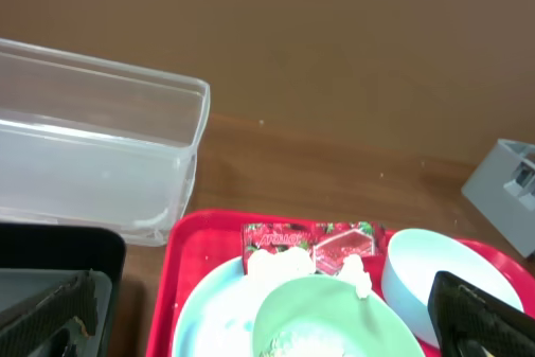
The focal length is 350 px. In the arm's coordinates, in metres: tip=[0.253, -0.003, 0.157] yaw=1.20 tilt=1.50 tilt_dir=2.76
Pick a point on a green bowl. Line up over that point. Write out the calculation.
Green bowl: pixel (313, 308)
Spot straight below the gripper: below the image
Error right in the image ≈ 0.073 m
Error up in the image ≈ 0.111 m
Image right, in the arm's axes = (cos(yaw), sin(yaw)) = (cos(1.20), sin(1.20)) = (0.362, 0.932)
Image up, in the arm's axes = (-sin(yaw), cos(yaw)) = (-0.932, 0.362)
Move = error right × image right + error up × image up = 0.073 × (0.362, 0.932) + 0.111 × (-0.932, 0.362) = (-0.077, 0.108) m
Goal = tip + move = (0.253, -0.003) + (-0.077, 0.108) = (0.176, 0.105) m
Length of the move = √((-0.077)² + 0.108²) = 0.133 m
Lined up already (within 0.02 m)? 0.133 ≥ 0.02, so no
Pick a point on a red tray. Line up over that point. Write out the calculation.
Red tray: pixel (204, 244)
Spot straight below the gripper: below the image
Error right in the image ≈ -0.021 m
Error up in the image ≈ 0.188 m
Image right, in the arm's axes = (cos(yaw), sin(yaw)) = (cos(1.20), sin(1.20)) = (0.362, 0.932)
Image up, in the arm's axes = (-sin(yaw), cos(yaw)) = (-0.932, 0.362)
Move = error right × image right + error up × image up = -0.021 × (0.362, 0.932) + 0.188 × (-0.932, 0.362) = (-0.183, 0.048) m
Goal = tip + move = (0.253, -0.003) + (-0.183, 0.048) = (0.070, 0.045) m
Length of the move = √((-0.183)² + 0.048²) = 0.189 m
Lined up already (within 0.02 m)? 0.189 ≥ 0.02, so no
